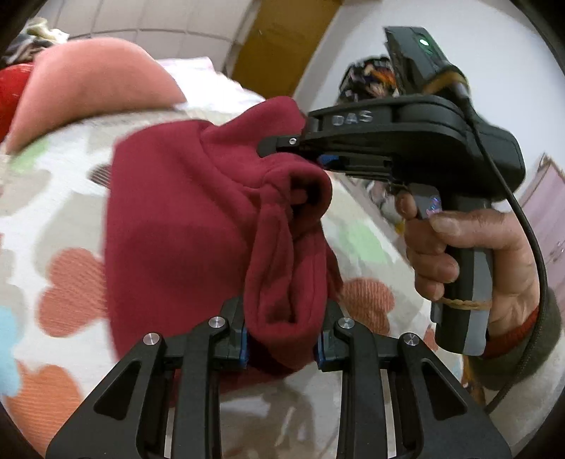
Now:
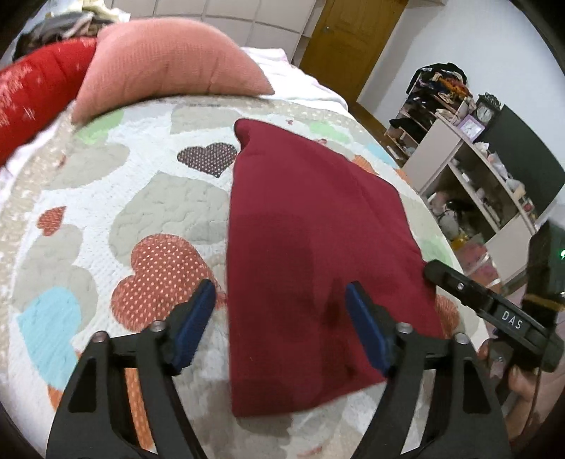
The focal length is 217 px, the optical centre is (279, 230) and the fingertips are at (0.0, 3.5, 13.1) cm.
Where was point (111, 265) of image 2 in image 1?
[34, 280]
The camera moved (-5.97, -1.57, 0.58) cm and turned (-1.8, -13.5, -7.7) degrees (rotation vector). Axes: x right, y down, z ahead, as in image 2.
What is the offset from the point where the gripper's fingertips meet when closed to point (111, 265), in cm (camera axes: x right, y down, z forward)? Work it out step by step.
In image 1: (34, 280)
Lens distortion: significant, but it mostly cancels in the depth
Without the rotation = (34, 280) rotated by (1.8, 13.5, 7.7) degrees = (125, 240)
Disparity in y = 240 - 265 = -25 px
Pixels from centre = 240 - 230 = 10 px
Depth = (focal length · move down - pixels from centre · move ahead) / disparity = (217 · (-1.57) - 10 · 0.58) / (-25) = (-340.69 - 5.8) / (-25) = -346.49 / (-25) = 13.9 cm
Right of the camera ≈ -13.9 cm
Down from the camera ≈ 2.9 cm
From the fingertips = (right, down, depth) - fingertips = (-13.9, 2.9, 13.9) - (0.0, 3.5, 13.1) = (-13.9, -0.6, 0.8) cm
Between the fingers? no
